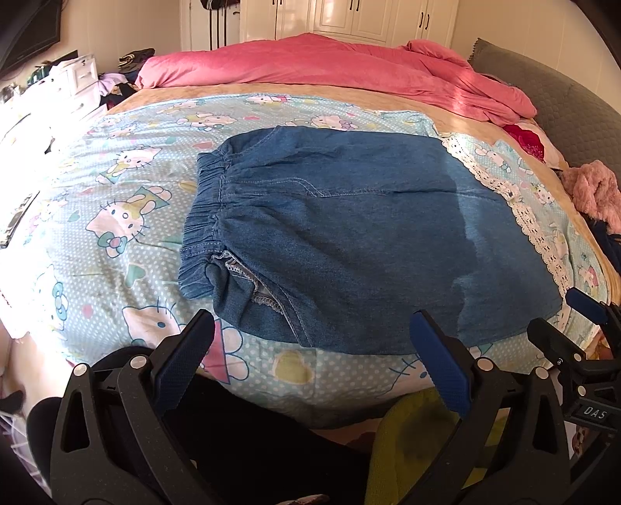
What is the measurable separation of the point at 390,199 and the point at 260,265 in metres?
0.172

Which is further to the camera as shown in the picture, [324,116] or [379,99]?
[379,99]

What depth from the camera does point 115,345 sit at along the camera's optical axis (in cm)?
14.4

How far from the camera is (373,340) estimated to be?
16.1 centimetres

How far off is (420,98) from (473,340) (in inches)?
34.69

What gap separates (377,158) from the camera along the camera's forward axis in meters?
0.316

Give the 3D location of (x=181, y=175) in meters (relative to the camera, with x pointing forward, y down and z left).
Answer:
(0.280, -0.099, 0.174)

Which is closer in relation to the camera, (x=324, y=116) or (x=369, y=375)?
(x=369, y=375)

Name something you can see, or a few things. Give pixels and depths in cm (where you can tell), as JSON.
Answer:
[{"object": "dresser", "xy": [74, 81]}, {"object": "cartoon-print sheet", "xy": [117, 217], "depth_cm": 21.6}, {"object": "grey headboard", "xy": [563, 97]}, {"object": "pink duvet", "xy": [329, 66], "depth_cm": 61.8}]

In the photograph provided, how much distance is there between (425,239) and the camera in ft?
0.743

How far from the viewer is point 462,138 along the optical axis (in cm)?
45.7

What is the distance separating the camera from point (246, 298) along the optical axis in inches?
6.29

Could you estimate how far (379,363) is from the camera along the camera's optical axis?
0.553ft

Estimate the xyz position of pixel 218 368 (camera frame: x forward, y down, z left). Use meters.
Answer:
(0.155, 0.091, 0.070)

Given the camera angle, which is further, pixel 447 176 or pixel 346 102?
pixel 346 102

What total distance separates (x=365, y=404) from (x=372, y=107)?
63.0 centimetres

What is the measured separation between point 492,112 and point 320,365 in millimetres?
1282

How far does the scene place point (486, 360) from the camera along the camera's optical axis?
0.061 meters
